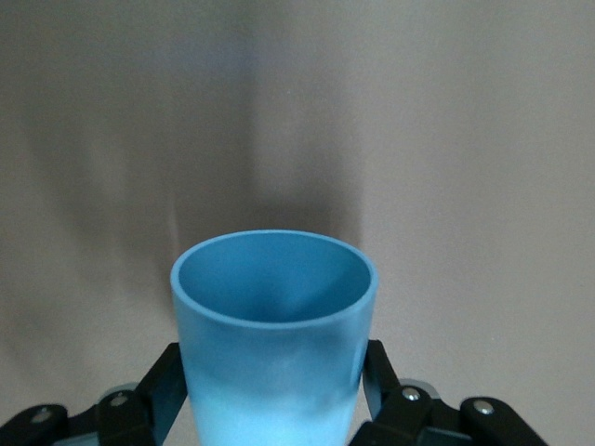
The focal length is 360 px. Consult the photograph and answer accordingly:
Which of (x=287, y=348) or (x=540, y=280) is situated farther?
(x=540, y=280)

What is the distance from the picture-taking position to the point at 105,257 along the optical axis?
6.91 inches

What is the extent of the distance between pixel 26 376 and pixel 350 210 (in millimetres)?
183

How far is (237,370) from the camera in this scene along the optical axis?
0.383ft

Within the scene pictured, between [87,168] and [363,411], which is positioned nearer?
[87,168]

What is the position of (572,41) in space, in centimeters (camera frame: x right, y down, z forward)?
(14.3, -9.6, 18.7)

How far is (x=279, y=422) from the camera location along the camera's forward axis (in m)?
0.124

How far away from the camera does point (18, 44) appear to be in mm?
158

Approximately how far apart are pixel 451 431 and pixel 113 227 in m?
0.162

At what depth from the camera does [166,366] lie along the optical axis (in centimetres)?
13.4

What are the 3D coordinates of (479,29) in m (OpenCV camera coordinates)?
(0.091, -0.099, 0.180)

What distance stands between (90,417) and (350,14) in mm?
193

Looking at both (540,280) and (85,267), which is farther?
(540,280)

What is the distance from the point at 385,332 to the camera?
19.9 centimetres

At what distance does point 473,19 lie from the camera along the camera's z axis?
0.179 m

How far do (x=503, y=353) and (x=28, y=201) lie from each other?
265 mm

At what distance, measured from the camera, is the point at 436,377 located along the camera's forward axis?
0.679ft
